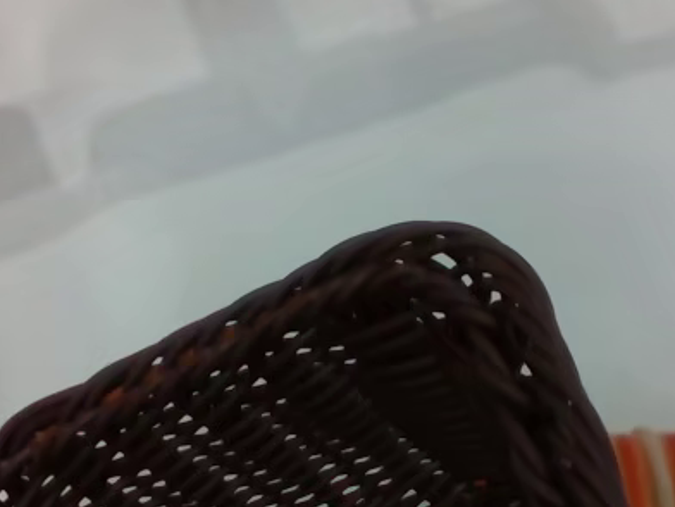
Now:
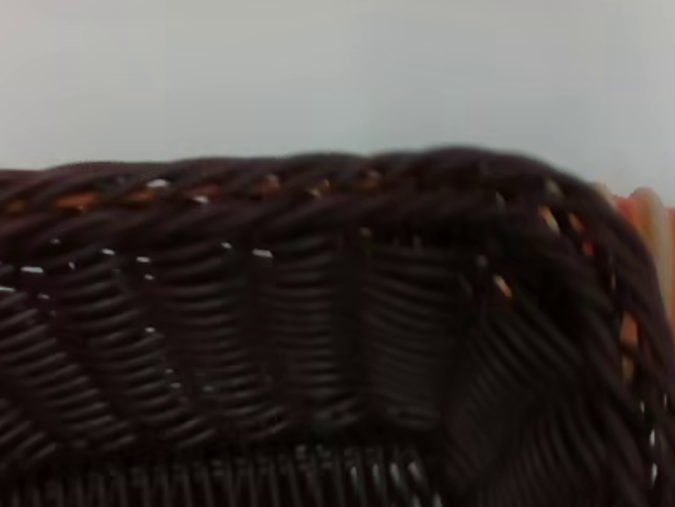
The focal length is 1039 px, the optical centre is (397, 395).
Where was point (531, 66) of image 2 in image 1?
[617, 335]
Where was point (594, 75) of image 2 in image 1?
[671, 335]
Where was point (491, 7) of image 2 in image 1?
[577, 294]
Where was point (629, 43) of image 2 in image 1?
out of view
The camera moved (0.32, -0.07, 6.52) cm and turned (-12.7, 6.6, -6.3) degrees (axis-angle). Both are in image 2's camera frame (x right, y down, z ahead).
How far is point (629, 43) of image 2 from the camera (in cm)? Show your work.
In image 1: out of view, so can't triangulate
Estimated depth ≈ 34.5 cm
